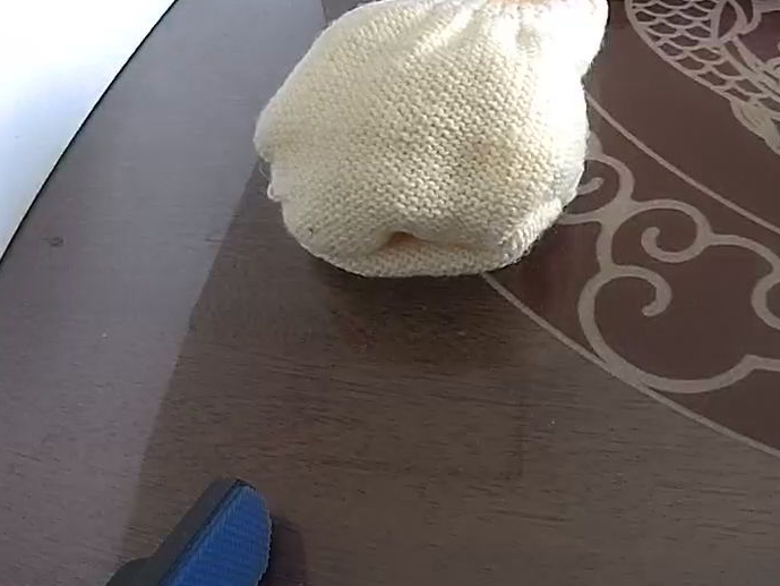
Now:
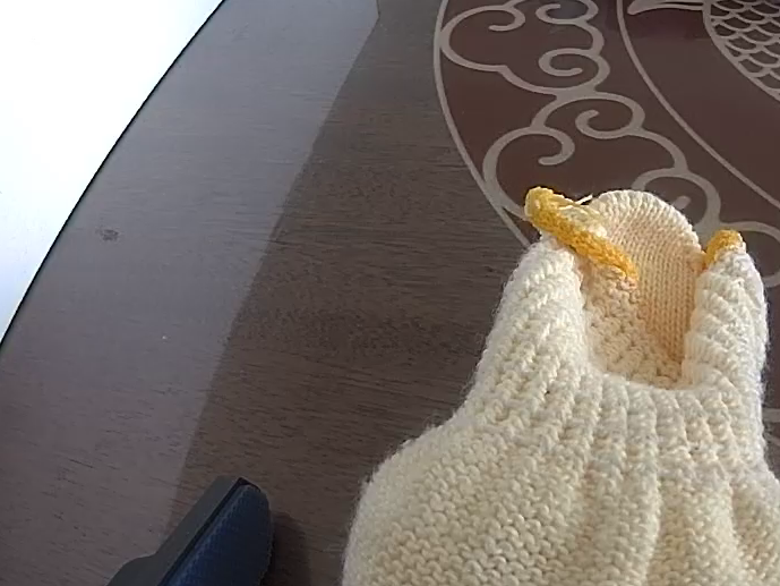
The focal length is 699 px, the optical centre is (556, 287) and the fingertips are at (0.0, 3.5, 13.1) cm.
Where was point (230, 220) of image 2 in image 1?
[167, 219]
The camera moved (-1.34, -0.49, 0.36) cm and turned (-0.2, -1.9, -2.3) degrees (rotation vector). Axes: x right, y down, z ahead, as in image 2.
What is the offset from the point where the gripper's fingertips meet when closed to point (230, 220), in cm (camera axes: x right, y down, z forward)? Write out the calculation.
Match in image 1: (167, 219)
Lens distortion: too large to triangulate
Depth ~ 15.8 cm
Right of the camera ~ -8.0 cm
Down from the camera ~ -1.7 cm
Offset = (right, down, depth) - fingertips = (-8.0, -1.7, 15.8) - (0.0, 3.5, 13.1) = (-8.0, -5.2, 2.7) cm
Between the fingers? no
